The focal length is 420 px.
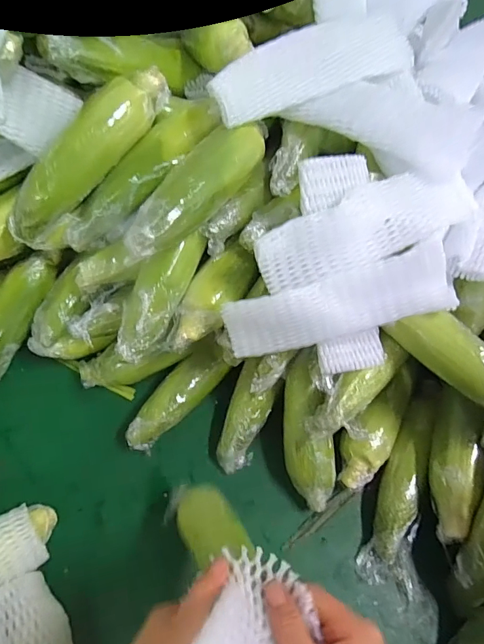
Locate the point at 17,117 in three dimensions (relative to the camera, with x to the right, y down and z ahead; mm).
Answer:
(-217, -198, 411)

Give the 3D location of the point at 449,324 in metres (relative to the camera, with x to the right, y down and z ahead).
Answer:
(0.207, 0.003, 0.426)

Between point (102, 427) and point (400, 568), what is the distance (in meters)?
0.39

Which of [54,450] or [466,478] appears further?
[54,450]

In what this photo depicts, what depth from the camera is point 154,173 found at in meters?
0.47

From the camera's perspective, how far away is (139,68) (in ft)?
1.52

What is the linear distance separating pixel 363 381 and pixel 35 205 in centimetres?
38.8

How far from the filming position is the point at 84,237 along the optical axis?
47.3 cm

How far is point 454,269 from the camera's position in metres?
0.44

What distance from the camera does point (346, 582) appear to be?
47.3 cm

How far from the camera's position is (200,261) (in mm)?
468

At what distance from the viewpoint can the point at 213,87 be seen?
42.5 cm

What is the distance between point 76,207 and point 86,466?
301 millimetres

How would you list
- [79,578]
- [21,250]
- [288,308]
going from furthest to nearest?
[21,250] > [79,578] > [288,308]

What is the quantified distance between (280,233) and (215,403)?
258 millimetres

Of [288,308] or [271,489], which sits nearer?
[288,308]

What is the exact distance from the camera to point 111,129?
0.44 meters

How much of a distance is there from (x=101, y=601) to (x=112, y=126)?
0.50 metres

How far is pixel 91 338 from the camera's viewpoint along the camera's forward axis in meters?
0.51

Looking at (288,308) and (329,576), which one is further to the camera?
(329,576)

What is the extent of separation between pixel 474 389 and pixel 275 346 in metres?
0.20

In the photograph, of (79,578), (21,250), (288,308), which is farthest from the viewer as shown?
(21,250)

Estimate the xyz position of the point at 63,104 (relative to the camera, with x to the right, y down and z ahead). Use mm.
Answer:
(-187, -229, 448)
